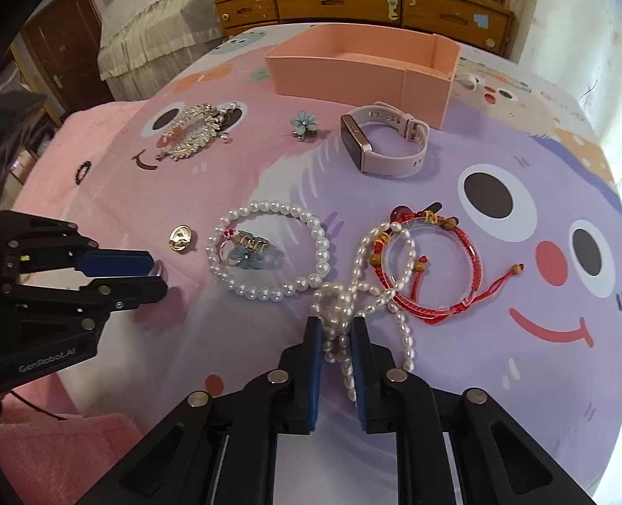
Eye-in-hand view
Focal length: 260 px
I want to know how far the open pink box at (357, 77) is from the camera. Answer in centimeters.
Roughly 19 cm
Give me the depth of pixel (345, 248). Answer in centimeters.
Roughly 15 cm
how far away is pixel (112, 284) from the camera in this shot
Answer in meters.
Roughly 0.12 m
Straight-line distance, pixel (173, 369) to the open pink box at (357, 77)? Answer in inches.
Roughly 10 in
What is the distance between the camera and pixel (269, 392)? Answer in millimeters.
Roughly 69 mm
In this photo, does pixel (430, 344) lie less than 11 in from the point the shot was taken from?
Yes
